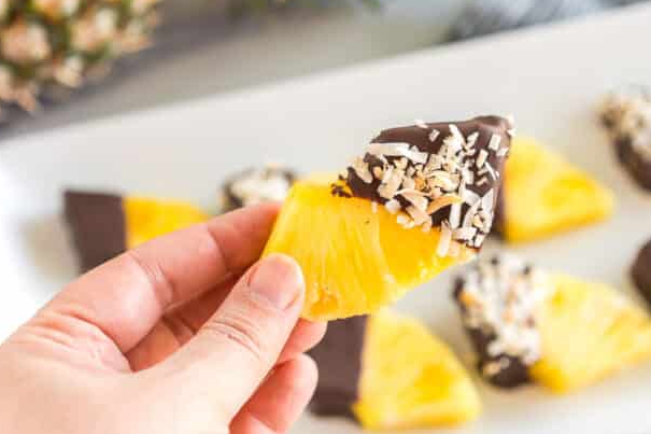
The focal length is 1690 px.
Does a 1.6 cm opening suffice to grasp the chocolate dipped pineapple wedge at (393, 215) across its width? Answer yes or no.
no

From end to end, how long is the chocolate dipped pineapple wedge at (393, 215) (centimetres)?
7.0

